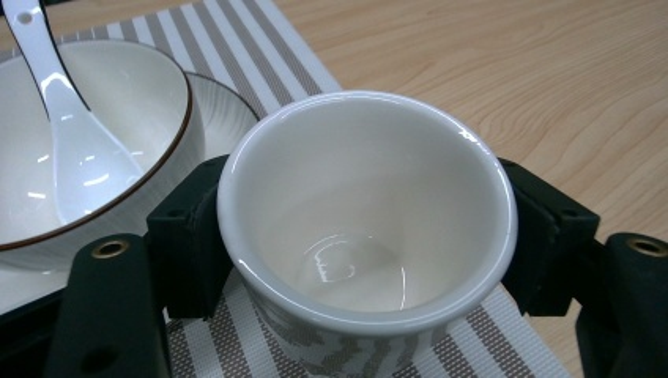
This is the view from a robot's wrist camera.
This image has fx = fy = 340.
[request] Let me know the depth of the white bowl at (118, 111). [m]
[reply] The camera is 0.179 m from the white bowl at (118, 111).
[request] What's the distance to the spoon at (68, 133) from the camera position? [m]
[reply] The spoon at (68, 133) sits about 0.167 m away.
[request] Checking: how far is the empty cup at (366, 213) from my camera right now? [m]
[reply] 0.131 m or so.
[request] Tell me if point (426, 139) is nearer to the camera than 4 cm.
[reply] no
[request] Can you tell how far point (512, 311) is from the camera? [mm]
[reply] Depth: 169 mm.
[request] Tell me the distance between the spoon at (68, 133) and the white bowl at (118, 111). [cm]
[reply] Approximately 2.5 cm.
